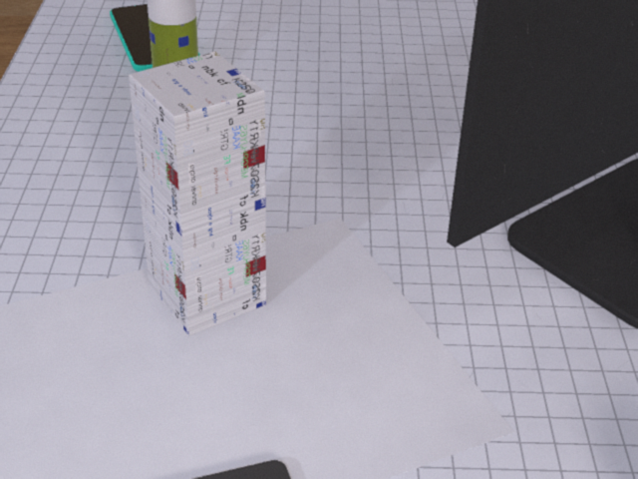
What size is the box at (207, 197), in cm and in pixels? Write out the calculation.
True size ≈ 20.9 cm
Opposite edges: (194, 57), (219, 323)
Apparent size = sqrt((219 - 194)^2 + (323 - 57)^2) = 267 px
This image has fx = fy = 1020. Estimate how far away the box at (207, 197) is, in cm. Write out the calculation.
Distance = focal length * true size / apparent size = 1020 * 20.9 / 267 = 79.8 cm
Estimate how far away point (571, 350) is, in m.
0.799
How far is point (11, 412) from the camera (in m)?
0.732
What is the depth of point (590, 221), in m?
0.920
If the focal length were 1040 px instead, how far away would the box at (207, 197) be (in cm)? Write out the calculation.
Distance = focal length * true size / apparent size = 1040 * 20.9 / 267 = 81.4 cm
